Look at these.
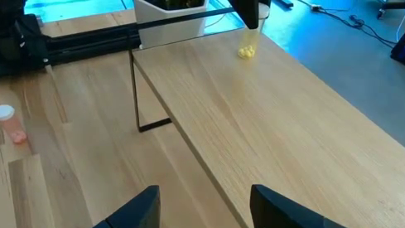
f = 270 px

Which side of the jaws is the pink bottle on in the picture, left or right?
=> Left.
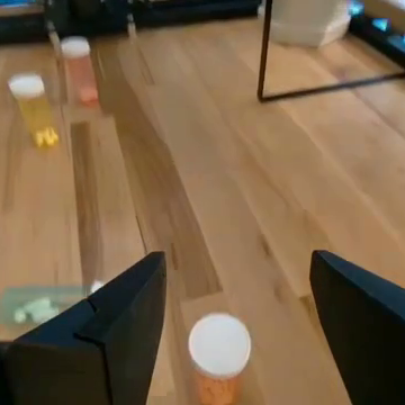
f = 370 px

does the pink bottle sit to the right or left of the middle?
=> Left.
